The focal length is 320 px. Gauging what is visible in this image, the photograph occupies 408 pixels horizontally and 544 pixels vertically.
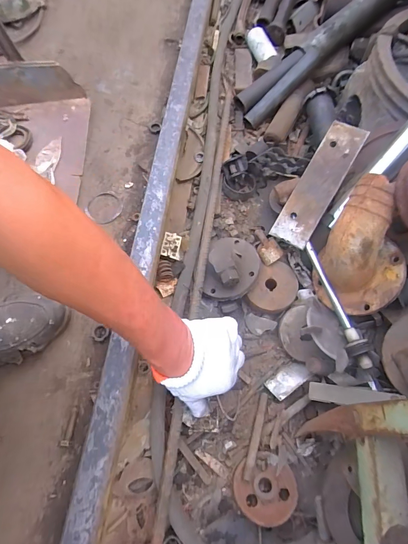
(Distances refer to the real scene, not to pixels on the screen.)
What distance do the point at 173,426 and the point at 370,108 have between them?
0.61m

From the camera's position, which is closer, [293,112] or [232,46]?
[293,112]

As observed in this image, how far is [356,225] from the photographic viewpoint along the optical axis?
0.40 m

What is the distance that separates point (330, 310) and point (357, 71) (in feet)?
1.49

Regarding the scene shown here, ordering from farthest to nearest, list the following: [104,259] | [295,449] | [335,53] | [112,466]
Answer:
[335,53]
[295,449]
[112,466]
[104,259]

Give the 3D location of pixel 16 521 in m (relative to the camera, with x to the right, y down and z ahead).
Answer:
(-0.246, 0.327, 0.421)

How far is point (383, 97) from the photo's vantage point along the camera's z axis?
21.09 inches

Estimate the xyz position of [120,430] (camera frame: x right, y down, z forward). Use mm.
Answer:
(-99, 189, 382)

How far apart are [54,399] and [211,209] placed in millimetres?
387

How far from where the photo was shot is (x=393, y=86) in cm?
51.1

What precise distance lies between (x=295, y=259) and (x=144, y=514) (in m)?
0.41

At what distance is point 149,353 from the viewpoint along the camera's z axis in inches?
13.18

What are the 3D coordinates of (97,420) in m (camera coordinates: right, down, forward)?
(-0.127, 0.178, 0.385)

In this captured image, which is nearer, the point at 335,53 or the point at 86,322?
the point at 86,322

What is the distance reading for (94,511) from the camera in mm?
351

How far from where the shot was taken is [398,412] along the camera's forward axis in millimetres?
262

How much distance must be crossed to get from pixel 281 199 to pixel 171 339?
1.001ft

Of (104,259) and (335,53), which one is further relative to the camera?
(335,53)

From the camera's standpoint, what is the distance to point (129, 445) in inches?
16.44

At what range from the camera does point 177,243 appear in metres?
0.54

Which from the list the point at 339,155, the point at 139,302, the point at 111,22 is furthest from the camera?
the point at 111,22

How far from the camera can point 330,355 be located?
0.44m

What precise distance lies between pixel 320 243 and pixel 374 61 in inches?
13.13
